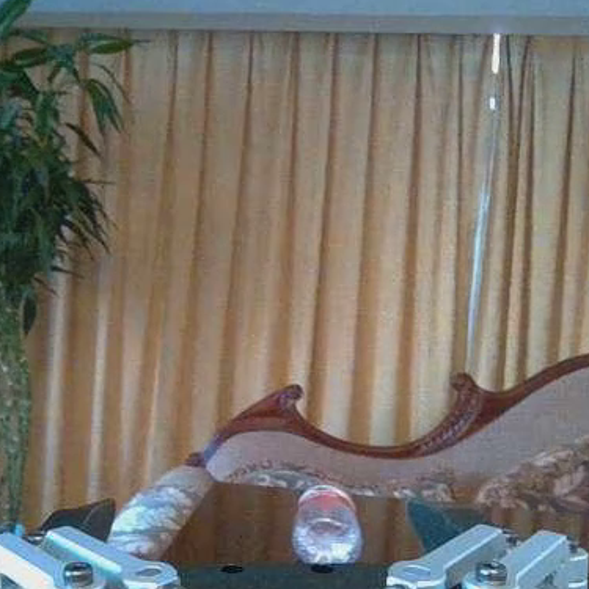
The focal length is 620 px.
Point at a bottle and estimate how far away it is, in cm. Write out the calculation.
Position in the image: (325, 528)
Edge pixels: (294, 524), (358, 524)
Span in pixels = 358 - 294 = 64 px
Physical span ≈ 6.2 cm
Distance from the camera = focal length · physical span / span in pixels = 620 · 6.2 / 64 = 60.1 cm
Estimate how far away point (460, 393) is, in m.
2.059
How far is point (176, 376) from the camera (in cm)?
266.3
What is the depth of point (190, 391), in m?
2.659
